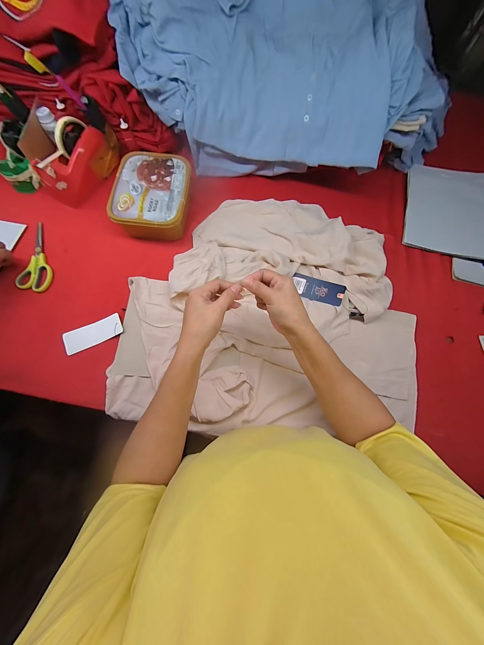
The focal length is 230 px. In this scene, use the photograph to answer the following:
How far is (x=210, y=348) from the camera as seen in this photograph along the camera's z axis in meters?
0.464

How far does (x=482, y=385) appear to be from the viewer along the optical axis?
466 mm

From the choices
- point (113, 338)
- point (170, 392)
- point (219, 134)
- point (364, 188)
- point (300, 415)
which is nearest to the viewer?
point (170, 392)

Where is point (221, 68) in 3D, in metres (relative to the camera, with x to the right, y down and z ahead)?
(-0.043, -0.535, 0.475)

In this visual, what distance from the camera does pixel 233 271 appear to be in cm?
50.1

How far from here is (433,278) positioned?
20.91 inches

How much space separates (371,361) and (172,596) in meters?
0.467

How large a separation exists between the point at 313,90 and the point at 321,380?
0.581 m

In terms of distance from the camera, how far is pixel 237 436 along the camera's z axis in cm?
34.9

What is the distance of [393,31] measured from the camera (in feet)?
1.359

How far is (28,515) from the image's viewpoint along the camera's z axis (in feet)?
3.464

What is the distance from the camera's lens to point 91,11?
429 mm

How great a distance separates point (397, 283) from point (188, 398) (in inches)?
21.39

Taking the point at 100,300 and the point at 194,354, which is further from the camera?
the point at 100,300

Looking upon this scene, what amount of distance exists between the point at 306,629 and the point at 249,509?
0.263 feet

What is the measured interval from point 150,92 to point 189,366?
0.605m

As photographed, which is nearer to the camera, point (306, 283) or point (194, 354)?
point (194, 354)

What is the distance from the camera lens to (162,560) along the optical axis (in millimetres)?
168

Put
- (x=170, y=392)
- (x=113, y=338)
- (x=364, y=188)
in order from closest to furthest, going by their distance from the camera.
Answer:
(x=170, y=392) < (x=113, y=338) < (x=364, y=188)

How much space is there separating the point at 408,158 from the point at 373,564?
857 millimetres

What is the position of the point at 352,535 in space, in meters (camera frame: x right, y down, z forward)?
(0.086, 0.166, 0.176)

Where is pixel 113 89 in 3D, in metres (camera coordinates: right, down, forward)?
(-0.295, -0.535, 0.519)
